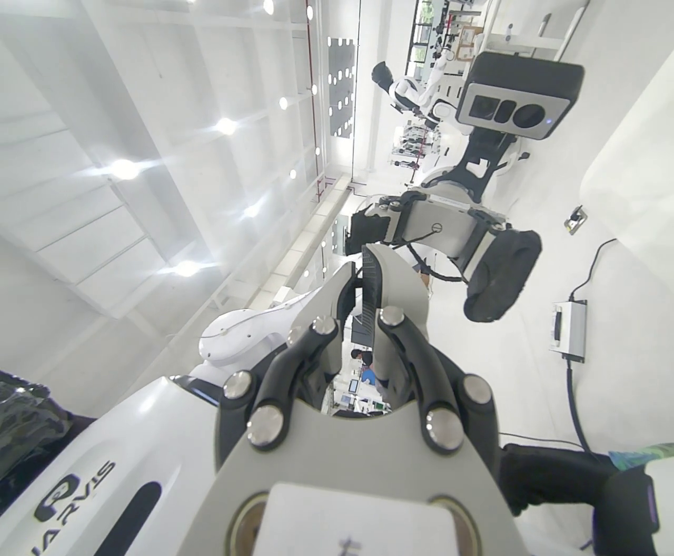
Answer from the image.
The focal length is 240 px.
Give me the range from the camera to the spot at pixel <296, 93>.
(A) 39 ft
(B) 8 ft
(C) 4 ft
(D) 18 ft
(D)
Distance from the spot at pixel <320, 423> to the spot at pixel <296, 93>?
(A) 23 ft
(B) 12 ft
(A)
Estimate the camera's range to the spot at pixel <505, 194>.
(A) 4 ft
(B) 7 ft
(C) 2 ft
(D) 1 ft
(B)
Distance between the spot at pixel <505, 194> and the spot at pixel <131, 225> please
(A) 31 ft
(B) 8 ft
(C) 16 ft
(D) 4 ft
(C)
